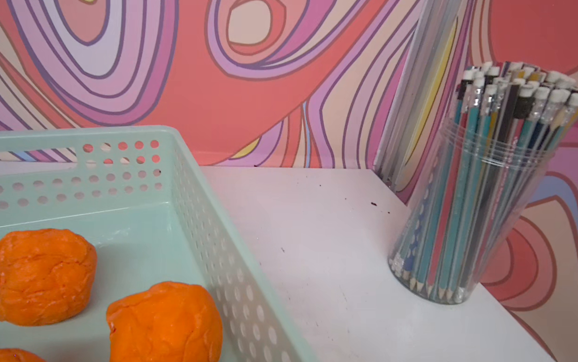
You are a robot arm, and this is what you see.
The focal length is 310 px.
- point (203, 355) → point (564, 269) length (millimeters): 338
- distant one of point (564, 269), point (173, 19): point (173, 19)
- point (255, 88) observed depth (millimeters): 469
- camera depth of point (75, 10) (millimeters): 385
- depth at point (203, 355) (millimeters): 173
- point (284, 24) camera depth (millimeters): 443
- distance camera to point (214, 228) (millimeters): 232
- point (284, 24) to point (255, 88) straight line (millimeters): 88
